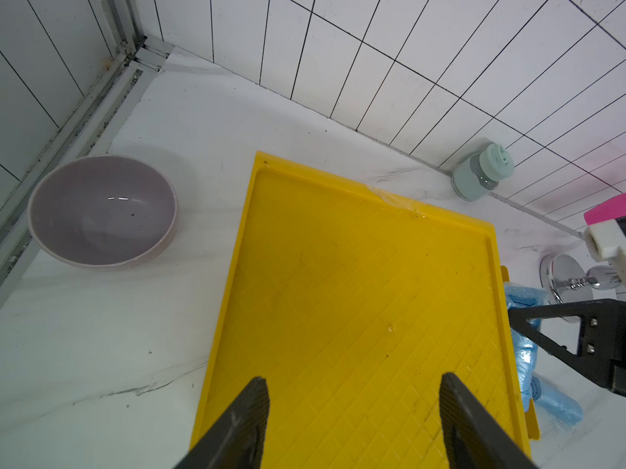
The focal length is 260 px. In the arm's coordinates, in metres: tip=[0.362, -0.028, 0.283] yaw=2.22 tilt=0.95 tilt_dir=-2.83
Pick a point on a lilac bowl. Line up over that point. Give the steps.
Lilac bowl: pixel (101, 211)
Spot straight below the gripper: (308, 375)
Offset right in the picture: about -0.188 m
Offset up in the picture: about 0.150 m
Picture right, in the arm's axes = (cos(yaw), sin(yaw)) = (cos(2.22), sin(2.22)) = (-0.605, 0.797)
Picture up, in the arm's axes = (-sin(yaw), cos(yaw)) = (-0.797, -0.605)
Move = offset right * picture right + offset up * picture up = -0.188 * (-0.605, 0.797) + 0.150 * (-0.797, -0.605) = (-0.006, -0.241) m
New position = tip + move = (0.362, -0.028) + (-0.006, -0.241) = (0.356, -0.269) m
Length of the move = sqrt((-0.006)^2 + (-0.241)^2) = 0.241 m
Lined up to begin with (within 0.02 m)? 0.241 >= 0.02, so no
